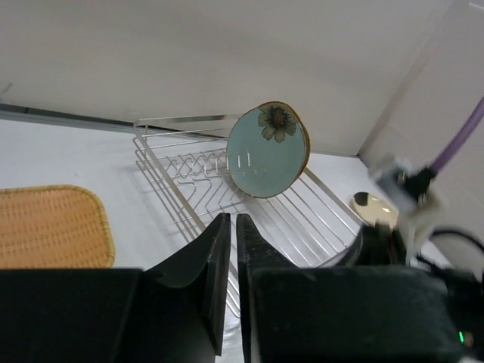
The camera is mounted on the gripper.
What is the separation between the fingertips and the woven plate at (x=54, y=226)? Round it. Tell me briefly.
The straight-line distance between the gripper tips and the woven plate at (x=54, y=226) is 40cm.
